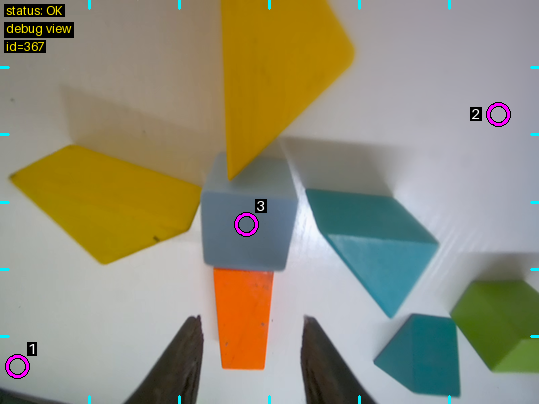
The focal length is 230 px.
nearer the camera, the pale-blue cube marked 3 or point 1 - the pale-blue cube marked 3
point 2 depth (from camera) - 8.8 centimeters
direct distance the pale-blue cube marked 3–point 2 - 9.8 centimeters
